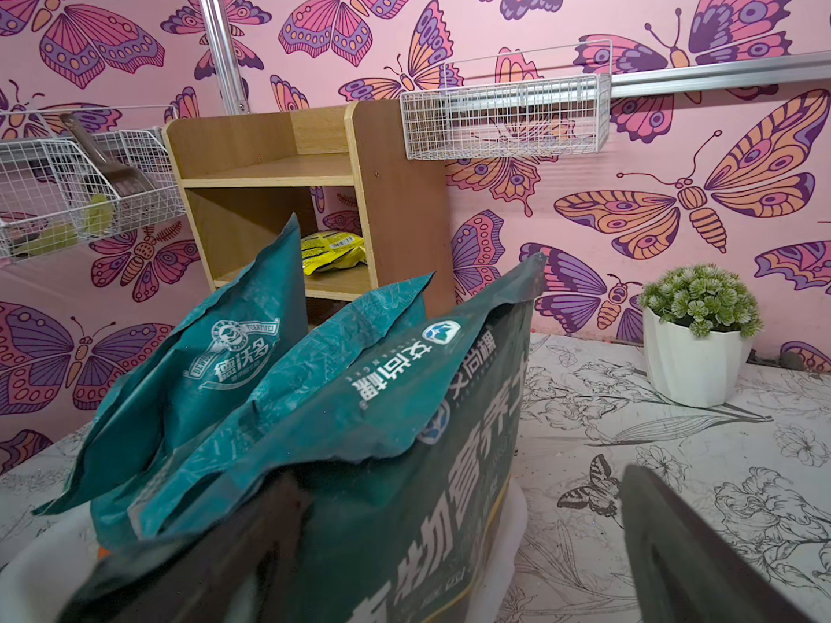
Which way is the bag at (199,375), left or right of the gripper jaws?
A. right
B. left
B. left
how far do the fingers have to go forward to get to the bag at (199,375)
A. 43.9cm
B. 13.4cm
C. 24.2cm
B. 13.4cm
